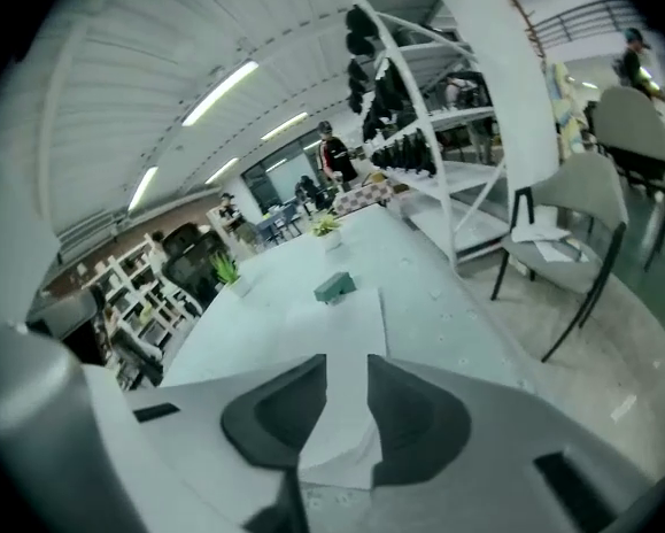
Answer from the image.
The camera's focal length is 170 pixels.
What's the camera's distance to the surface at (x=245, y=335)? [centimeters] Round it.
29 cm
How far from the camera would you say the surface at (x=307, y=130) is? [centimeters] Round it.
449 cm
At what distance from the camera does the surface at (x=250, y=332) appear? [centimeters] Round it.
29 cm
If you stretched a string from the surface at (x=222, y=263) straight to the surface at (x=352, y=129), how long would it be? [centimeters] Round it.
570 cm
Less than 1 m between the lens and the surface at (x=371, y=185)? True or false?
False
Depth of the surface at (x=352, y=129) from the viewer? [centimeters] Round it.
432 cm
